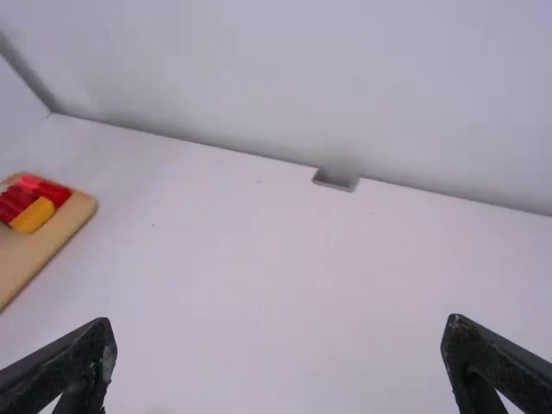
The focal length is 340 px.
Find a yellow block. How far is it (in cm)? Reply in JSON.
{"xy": [40, 210], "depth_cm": 55.2}
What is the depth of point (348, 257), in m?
0.41
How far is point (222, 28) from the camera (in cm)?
43.1
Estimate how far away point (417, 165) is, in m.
0.45
